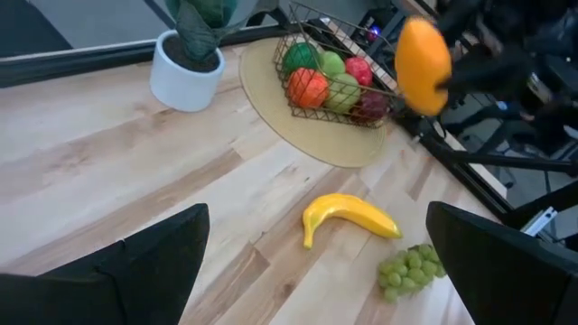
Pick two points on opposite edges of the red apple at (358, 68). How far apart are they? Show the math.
Real span: about 7.1 cm
Opposite edges: (348, 59), (371, 80)
Span in the image = sqrt((371 - 348)^2 + (80 - 59)^2) = 31 px
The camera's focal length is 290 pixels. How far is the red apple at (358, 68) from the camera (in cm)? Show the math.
Distance from the camera = focal length * real span / span in the image = 290 * 7.1 / 31 = 66.4 cm
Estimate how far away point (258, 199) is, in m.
0.42
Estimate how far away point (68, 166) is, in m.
0.32
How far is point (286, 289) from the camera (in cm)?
36.2
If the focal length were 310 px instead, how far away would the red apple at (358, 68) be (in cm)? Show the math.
Distance from the camera = focal length * real span / span in the image = 310 * 7.1 / 31 = 71.0 cm
